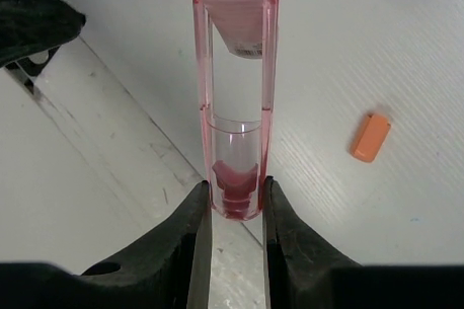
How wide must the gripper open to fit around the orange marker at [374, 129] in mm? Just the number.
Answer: 23
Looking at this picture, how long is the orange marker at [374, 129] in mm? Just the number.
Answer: 43
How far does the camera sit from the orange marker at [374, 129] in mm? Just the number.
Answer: 346
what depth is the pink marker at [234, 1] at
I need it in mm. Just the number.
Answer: 116
